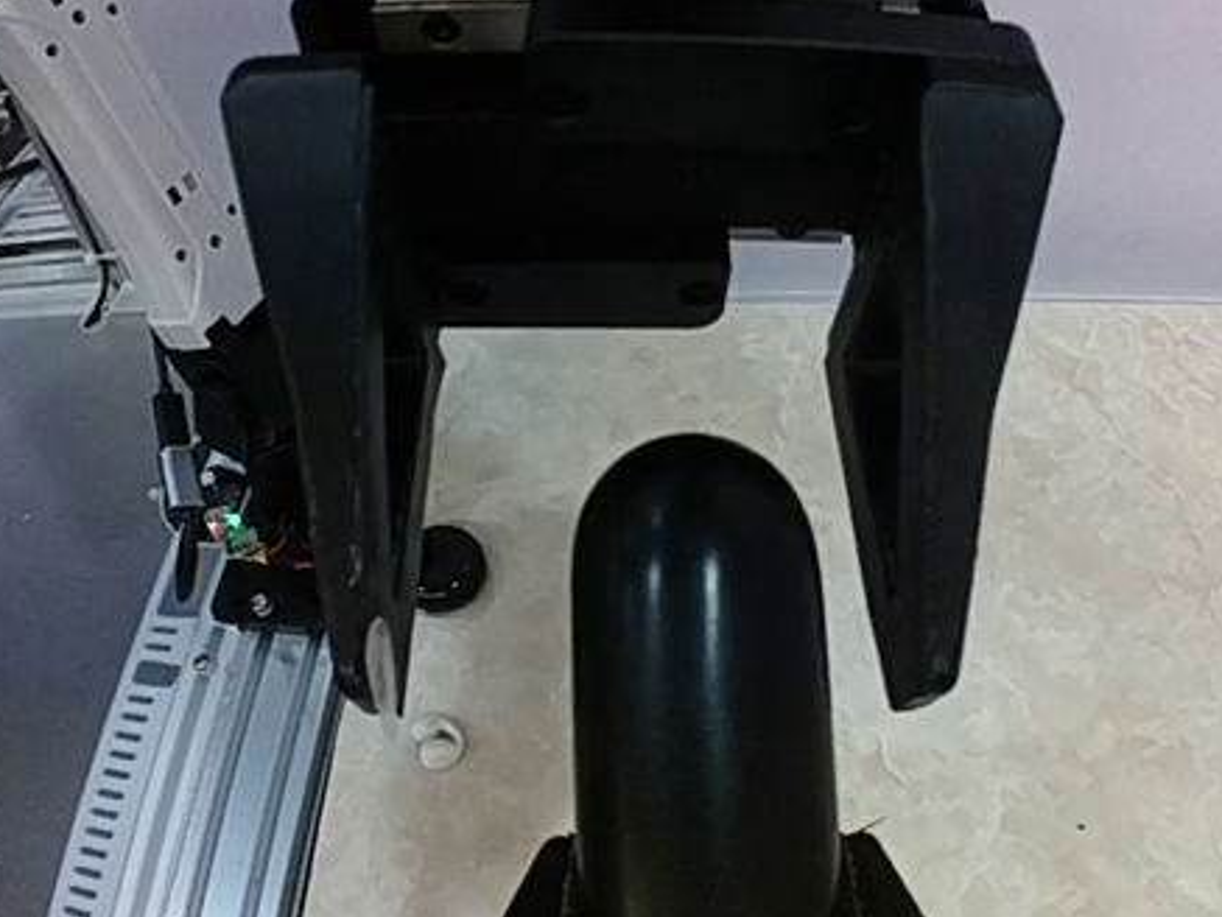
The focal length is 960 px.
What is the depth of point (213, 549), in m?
0.50
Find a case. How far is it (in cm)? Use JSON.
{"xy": [706, 700], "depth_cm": 8.1}
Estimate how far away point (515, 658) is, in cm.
45.3
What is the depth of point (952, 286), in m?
0.11
